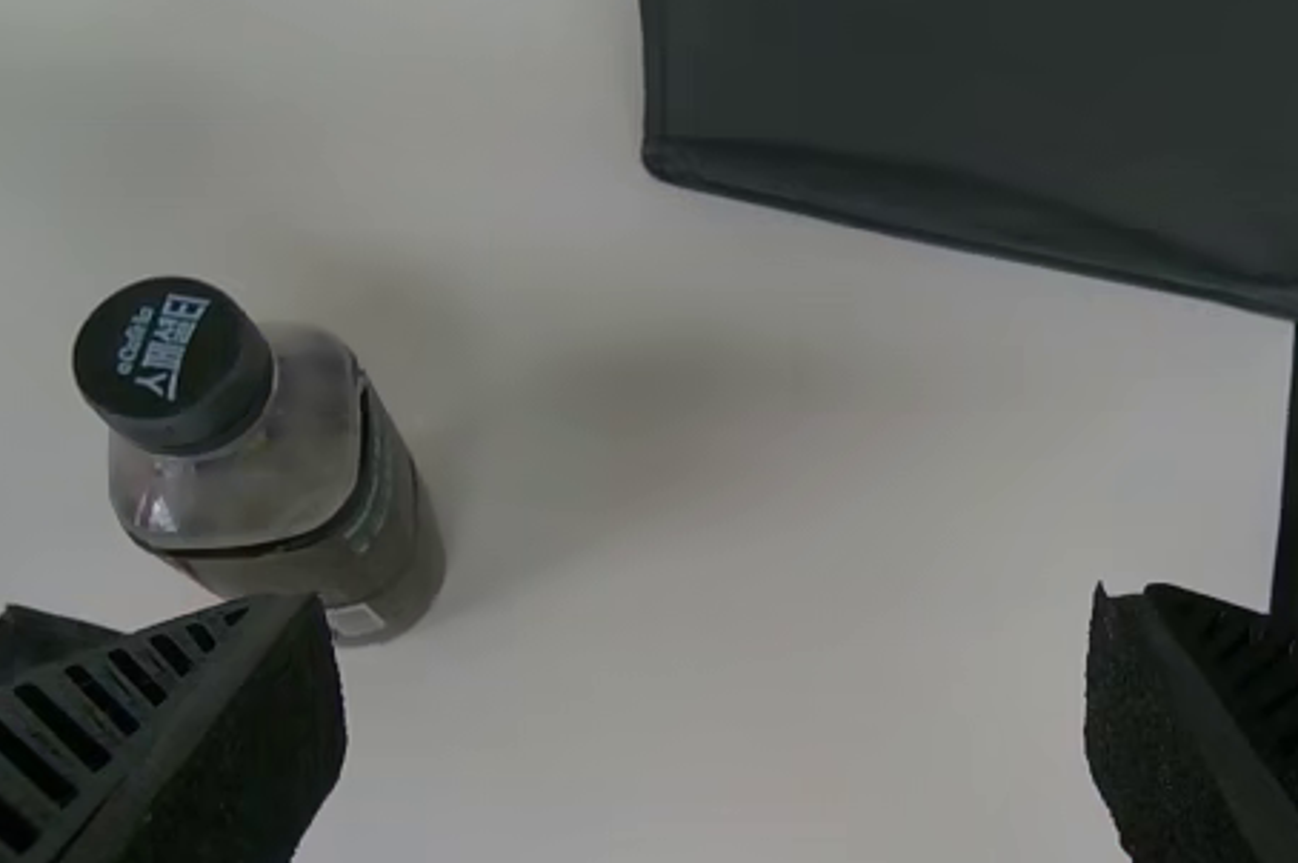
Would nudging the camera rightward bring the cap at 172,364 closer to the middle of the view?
no
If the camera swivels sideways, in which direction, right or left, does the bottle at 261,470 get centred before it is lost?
left
